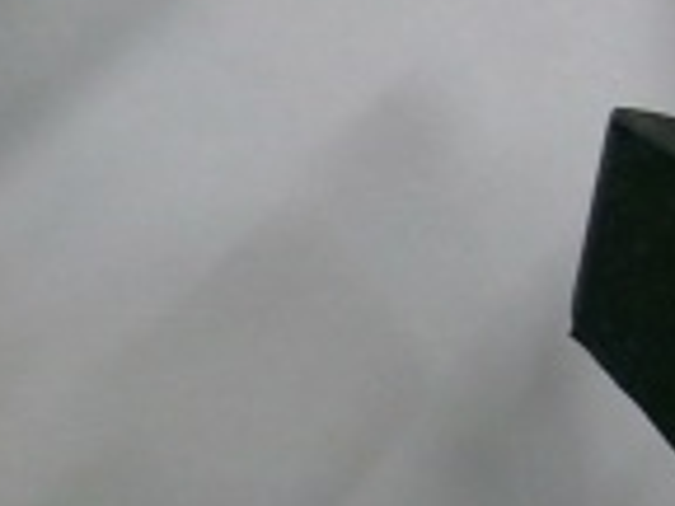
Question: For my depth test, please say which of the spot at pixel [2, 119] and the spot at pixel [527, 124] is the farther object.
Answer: That's the spot at pixel [527, 124].

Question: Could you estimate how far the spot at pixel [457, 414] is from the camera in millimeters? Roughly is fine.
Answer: Around 124 mm.

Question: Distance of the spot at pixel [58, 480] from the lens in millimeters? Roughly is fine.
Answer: Roughly 108 mm from the viewpoint.

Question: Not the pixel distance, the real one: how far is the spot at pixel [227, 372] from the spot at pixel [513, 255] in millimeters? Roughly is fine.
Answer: ~39 mm

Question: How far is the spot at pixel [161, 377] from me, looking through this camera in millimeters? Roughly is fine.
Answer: It's 114 mm away.

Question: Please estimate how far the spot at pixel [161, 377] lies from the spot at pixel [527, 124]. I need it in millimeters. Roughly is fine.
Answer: They're about 58 mm apart.

